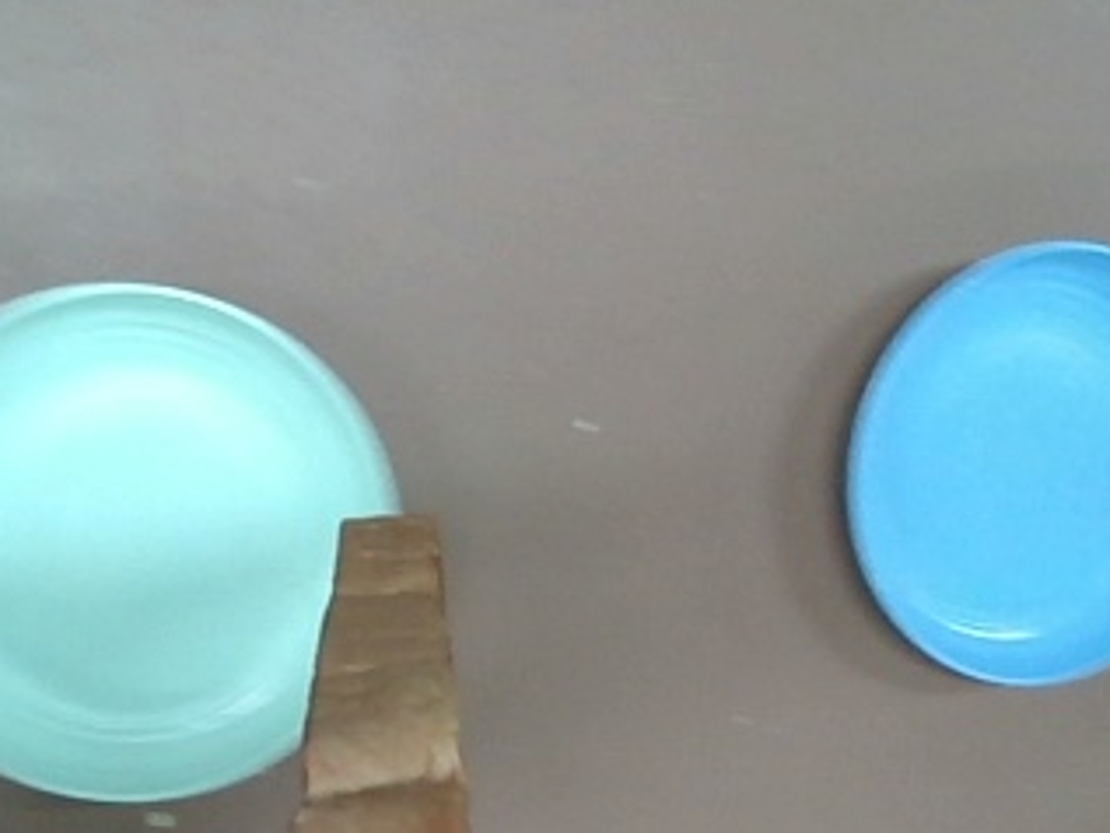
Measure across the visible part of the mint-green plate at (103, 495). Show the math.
Real span ≈ 19.9 cm
Edges: (3, 775), (203, 297)
Span in pixels = √((203 - 3)² + (775 - 297)²) = 518 px
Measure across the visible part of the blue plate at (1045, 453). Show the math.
Real span ≈ 20.1 cm
Edges: (1046, 243), (1046, 684)
Span in pixels = 684 - 243 = 441 px
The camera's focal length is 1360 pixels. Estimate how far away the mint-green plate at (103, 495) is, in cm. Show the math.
Distance = focal length · real span / span in pixels = 1360 · 19.9 / 518 = 52.2 cm
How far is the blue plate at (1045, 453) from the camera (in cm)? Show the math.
Distance = focal length · real span / span in pixels = 1360 · 20.1 / 441 = 62.0 cm
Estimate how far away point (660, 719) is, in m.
0.610
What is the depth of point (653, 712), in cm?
60.8
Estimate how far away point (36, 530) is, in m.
0.521
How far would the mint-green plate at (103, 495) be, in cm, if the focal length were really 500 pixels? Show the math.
Distance = focal length · real span / span in pixels = 500 · 19.9 / 518 = 19.2 cm
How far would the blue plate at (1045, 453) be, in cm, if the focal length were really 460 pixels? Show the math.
Distance = focal length · real span / span in pixels = 460 · 20.1 / 441 = 21.0 cm
